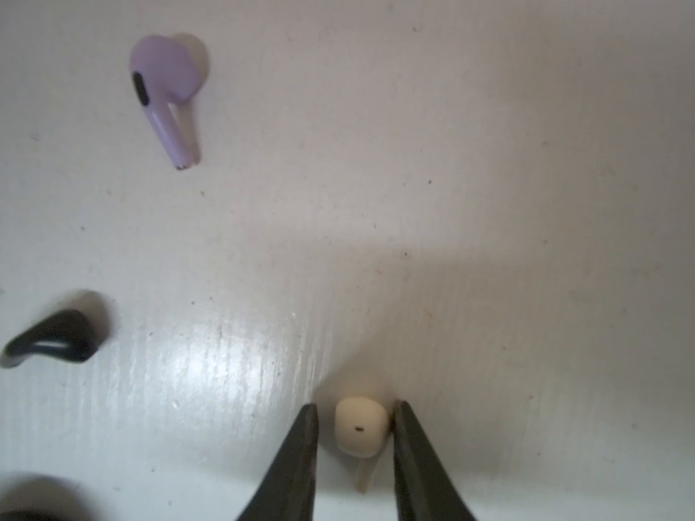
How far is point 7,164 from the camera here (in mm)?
91

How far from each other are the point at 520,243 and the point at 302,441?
85 mm

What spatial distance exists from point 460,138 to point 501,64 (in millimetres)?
24

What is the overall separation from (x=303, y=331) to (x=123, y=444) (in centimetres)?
7.0

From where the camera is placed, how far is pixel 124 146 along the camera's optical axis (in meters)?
0.089

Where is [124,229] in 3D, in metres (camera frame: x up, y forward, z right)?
(0.009, 0.092, -0.069)

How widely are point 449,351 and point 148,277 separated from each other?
9.9cm

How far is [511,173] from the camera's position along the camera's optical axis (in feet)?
0.293

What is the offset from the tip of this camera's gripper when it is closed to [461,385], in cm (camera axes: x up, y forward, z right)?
(0.9, 0.2, 3.6)

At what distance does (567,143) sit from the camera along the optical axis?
8.8cm

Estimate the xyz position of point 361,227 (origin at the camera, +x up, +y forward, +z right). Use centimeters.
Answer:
(1.0, 9.2, 0.5)

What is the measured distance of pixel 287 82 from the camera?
87 mm

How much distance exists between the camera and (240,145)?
0.292ft

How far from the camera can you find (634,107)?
0.086 metres

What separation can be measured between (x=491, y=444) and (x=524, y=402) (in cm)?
1.8

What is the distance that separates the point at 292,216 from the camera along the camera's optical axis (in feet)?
0.300

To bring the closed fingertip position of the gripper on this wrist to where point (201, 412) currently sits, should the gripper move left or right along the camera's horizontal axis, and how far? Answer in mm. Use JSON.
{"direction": "left", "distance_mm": 50}

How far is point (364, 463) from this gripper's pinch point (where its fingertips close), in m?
0.018

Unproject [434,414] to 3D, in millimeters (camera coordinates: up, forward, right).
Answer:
(-49, 99, 30)

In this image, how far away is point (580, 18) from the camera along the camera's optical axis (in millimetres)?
85

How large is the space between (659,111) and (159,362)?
0.174 metres

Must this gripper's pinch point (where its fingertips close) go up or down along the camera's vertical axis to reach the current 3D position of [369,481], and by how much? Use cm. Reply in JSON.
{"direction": "down", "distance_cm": 2.3}
